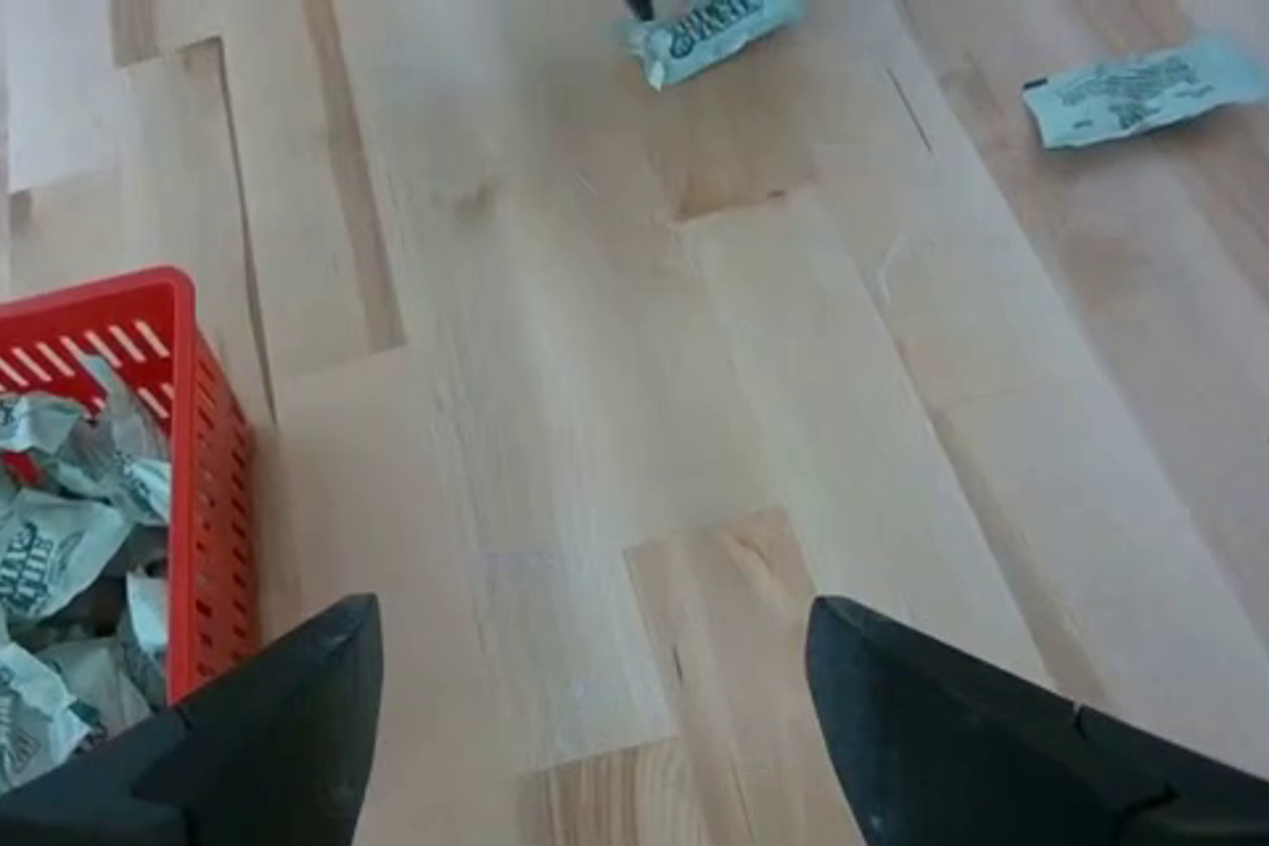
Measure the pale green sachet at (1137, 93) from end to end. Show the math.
Physical size ≈ 5.8 cm
Endpoints: (1038, 120), (1252, 62)
Size in pixels = √((1252 - 1038)² + (120 - 62)²) = 222 px
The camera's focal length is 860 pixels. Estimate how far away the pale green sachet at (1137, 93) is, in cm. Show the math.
Depth = focal length × physical size / size in pixels = 860 × 5.8 / 222 = 22.5 cm
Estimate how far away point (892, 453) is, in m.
0.221
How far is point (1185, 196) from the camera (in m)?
0.231
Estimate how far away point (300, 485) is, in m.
0.247
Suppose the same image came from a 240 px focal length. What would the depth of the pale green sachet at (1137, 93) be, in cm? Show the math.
Depth = focal length × physical size / size in pixels = 240 × 5.8 / 222 = 6.3 cm
